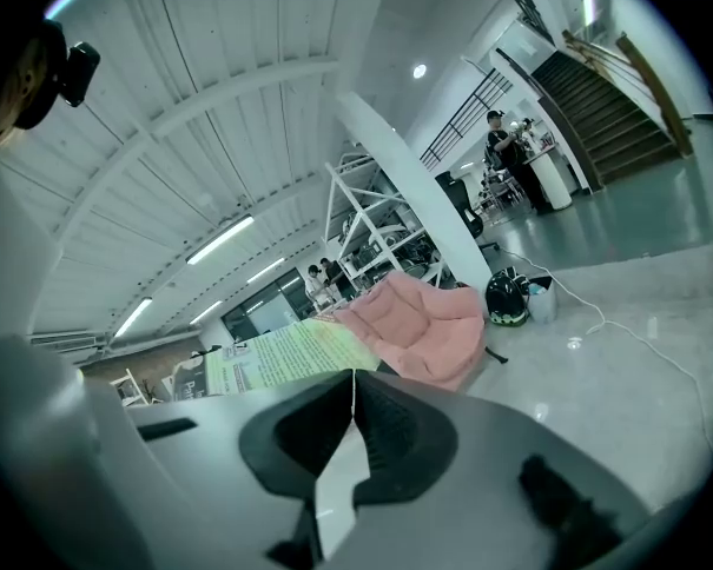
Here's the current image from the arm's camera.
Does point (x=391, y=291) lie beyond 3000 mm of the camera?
No.
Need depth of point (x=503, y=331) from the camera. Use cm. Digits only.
117.2
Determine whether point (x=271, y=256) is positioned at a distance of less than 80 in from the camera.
No.
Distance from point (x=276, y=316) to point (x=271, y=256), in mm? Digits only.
1719
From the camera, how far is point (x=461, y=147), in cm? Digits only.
497.5
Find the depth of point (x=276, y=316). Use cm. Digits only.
481.3
